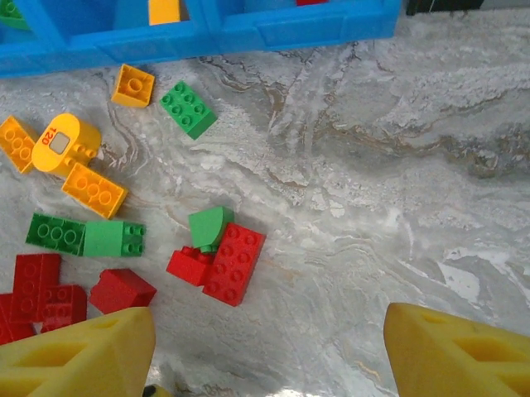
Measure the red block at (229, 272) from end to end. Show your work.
Actual size ~ 6.2 cm
Endpoints: (219, 299), (247, 229)
Size in the image = sqrt((247 - 219)**2 + (299 - 229)**2) = 75 px
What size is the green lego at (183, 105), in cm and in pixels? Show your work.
Actual size ~ 5.1 cm
Endpoints: (170, 91), (205, 129)
Size in the image = sqrt((205 - 170)**2 + (129 - 91)**2) = 52 px
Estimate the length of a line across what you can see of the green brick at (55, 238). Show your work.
Actual size ~ 3.2 cm
Endpoints: (53, 250), (60, 218)
Size in the image = sqrt((60 - 53)**2 + (250 - 218)**2) = 33 px
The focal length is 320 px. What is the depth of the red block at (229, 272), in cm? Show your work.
Depth = focal length * actual size / size in the image = 320 * 6.2 / 75 = 26.5 cm
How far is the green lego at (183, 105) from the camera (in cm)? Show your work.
Depth = focal length * actual size / size in the image = 320 * 5.1 / 52 = 31.4 cm
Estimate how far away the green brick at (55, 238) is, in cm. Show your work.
Depth = focal length * actual size / size in the image = 320 * 3.2 / 33 = 31.0 cm
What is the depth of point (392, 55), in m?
0.292
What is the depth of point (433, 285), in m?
0.253
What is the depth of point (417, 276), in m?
0.256
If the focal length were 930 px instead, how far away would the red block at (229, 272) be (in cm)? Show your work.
Depth = focal length * actual size / size in the image = 930 * 6.2 / 75 = 76.9 cm
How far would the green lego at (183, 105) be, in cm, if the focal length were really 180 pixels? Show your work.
Depth = focal length * actual size / size in the image = 180 * 5.1 / 52 = 17.7 cm
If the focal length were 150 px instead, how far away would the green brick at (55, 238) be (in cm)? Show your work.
Depth = focal length * actual size / size in the image = 150 * 3.2 / 33 = 14.5 cm
